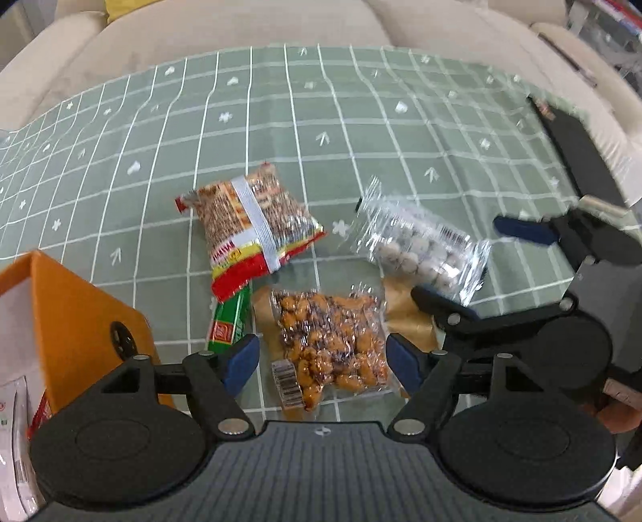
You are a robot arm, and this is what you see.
<question>What's the depth to the brown pouch seen at (405, 317), in mm? Answer in JSON.</question>
<answer>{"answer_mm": 194}</answer>
<question>Could you check which is nearer to the camera, the green stick pack seen at (228, 325) or the orange box seen at (72, 321)? Answer in JSON.</question>
<answer>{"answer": "orange box"}</answer>
<question>Where along the depth axis is the green checked tablecloth seen at (321, 133), counting from the camera, in mm? Answer in JSON.</question>
<answer>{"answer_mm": 266}</answer>
